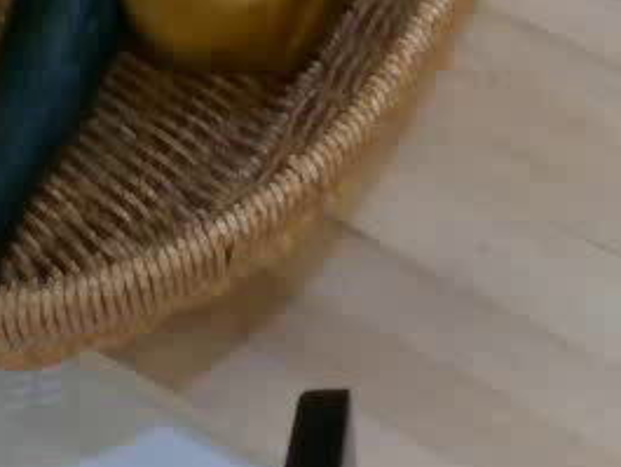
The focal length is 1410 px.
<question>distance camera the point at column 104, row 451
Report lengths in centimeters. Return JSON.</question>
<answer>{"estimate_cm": 40.6}</answer>
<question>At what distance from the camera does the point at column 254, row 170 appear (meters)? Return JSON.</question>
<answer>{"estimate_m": 0.428}</answer>
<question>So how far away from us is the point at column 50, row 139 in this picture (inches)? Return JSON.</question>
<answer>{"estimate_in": 16.3}</answer>
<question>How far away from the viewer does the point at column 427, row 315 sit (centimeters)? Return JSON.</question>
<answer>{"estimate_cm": 41.7}</answer>
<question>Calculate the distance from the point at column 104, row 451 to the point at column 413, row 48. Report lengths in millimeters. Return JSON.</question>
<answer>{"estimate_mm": 143}</answer>
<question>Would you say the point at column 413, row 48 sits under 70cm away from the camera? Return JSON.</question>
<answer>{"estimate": true}</answer>
